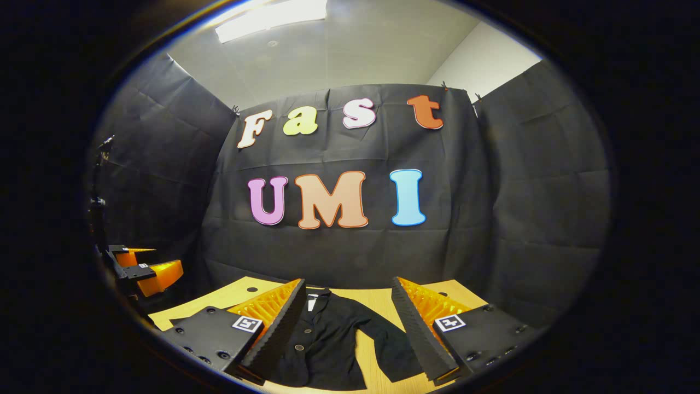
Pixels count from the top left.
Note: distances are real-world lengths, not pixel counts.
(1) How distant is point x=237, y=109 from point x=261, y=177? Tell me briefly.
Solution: Estimated: 86.3 centimetres.
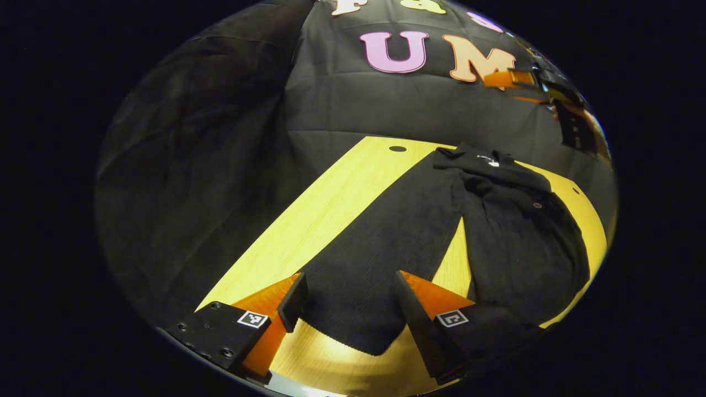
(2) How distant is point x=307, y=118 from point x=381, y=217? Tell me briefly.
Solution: Estimated: 73.9 centimetres.
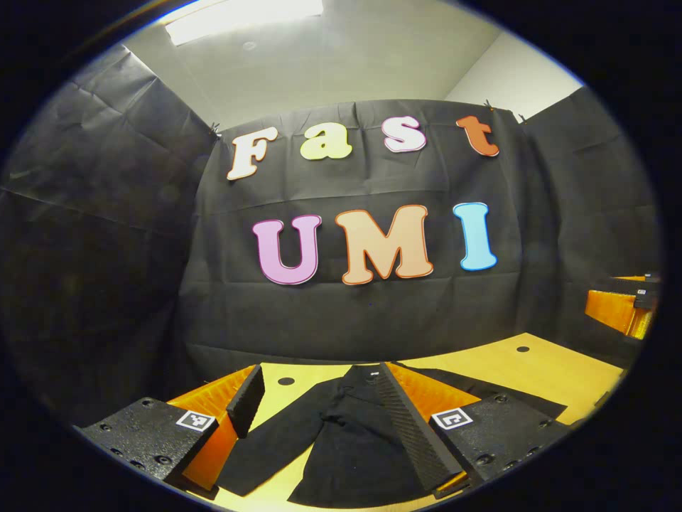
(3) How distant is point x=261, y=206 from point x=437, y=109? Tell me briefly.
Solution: Estimated: 103.9 centimetres.
